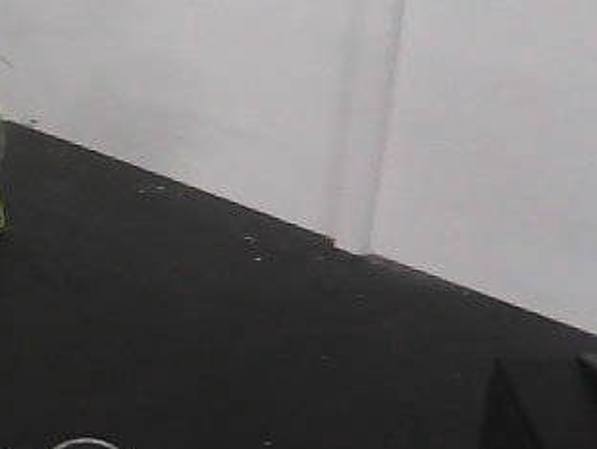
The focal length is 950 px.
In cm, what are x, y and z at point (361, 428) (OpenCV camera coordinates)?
(3.5, 11.6, 55.3)

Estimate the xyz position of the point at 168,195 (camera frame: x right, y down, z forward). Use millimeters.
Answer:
(-118, -26, 856)

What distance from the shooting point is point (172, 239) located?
2.518 ft

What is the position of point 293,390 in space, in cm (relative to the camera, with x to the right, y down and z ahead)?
(-0.3, 10.0, 58.2)

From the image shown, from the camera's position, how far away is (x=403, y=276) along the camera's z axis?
0.755 meters

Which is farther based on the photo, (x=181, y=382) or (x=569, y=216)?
(x=569, y=216)

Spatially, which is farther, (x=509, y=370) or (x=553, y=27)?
(x=553, y=27)

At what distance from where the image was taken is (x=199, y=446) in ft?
1.700

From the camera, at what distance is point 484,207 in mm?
727

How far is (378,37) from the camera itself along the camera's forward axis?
2.411ft

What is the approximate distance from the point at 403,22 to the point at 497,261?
0.637ft

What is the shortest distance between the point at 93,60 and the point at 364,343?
1.442 feet

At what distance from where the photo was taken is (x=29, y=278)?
0.671 meters

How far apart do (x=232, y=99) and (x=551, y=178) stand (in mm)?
288

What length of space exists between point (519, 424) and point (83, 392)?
18.67 inches

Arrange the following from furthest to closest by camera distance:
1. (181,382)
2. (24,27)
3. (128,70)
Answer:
(24,27)
(128,70)
(181,382)

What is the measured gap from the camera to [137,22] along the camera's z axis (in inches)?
34.39

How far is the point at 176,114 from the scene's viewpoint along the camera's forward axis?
0.876 metres

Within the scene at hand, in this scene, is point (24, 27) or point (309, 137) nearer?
point (309, 137)

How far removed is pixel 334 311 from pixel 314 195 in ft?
0.506

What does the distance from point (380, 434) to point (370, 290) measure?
0.617 ft

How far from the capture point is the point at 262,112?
0.820 m

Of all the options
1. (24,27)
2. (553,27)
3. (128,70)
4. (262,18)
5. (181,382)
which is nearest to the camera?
(181,382)
